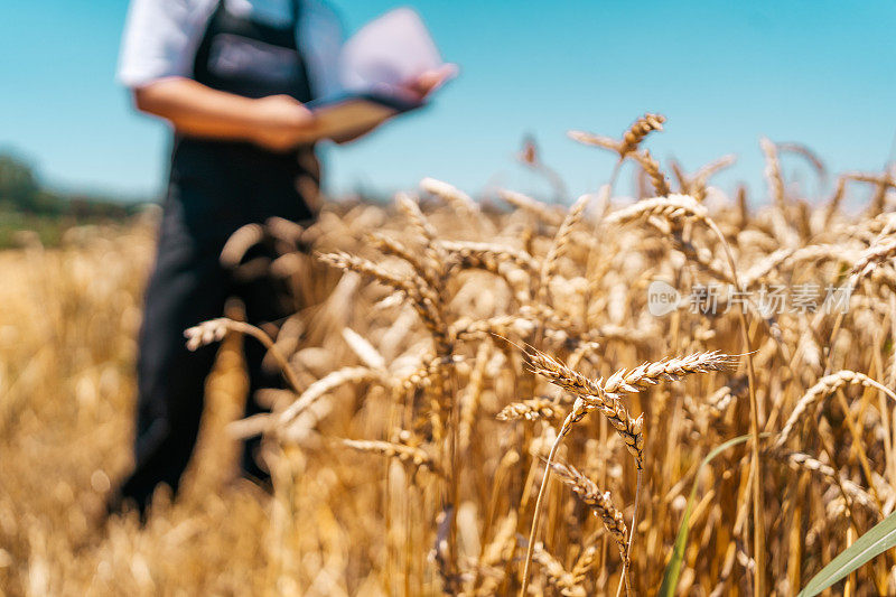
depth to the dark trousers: 6.4ft
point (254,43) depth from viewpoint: 6.2ft
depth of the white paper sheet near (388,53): 5.9ft
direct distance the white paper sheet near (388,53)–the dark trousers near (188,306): 2.8ft
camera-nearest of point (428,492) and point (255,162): point (428,492)
